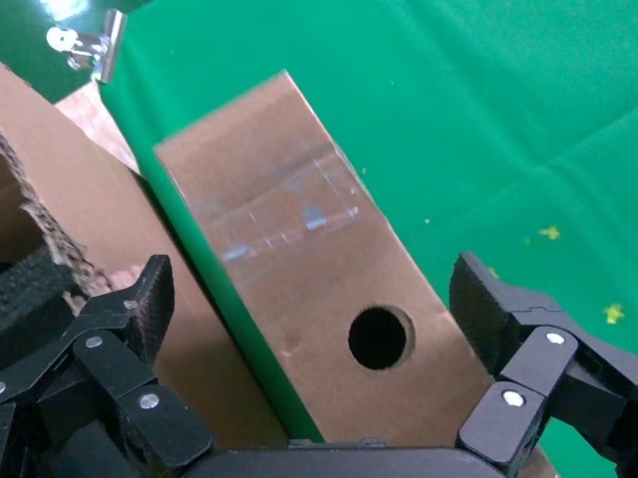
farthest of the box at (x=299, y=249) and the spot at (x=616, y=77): the spot at (x=616, y=77)
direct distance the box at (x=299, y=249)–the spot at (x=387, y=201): 10 inches
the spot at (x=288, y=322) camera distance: 6 inches
